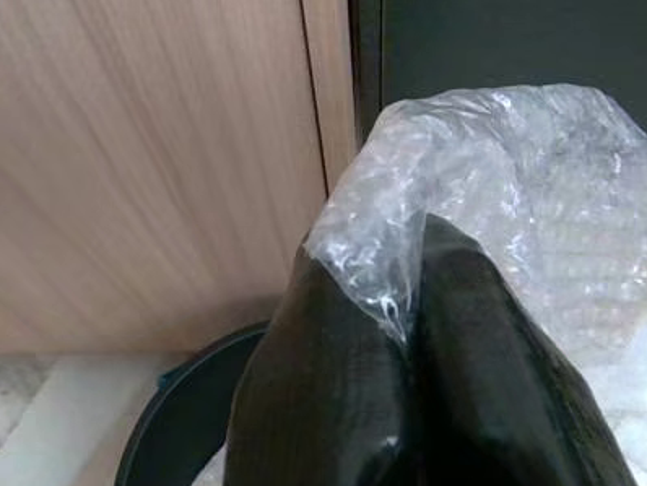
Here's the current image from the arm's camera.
depth of the surface at 480,218: 11 cm.
est. distance the bubble wrap at pixel 538,176 to the surface at 480,218: 3 cm.
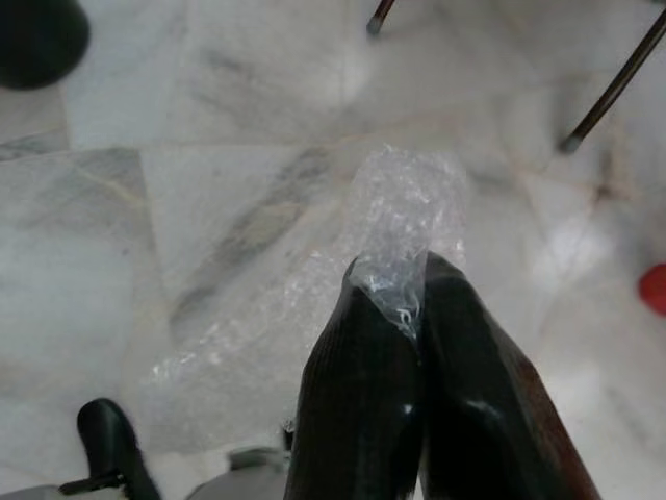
depth of the surface at 228,255: 69 cm.
est. distance the surface at 629,396 to the surface at 271,78: 79 cm.
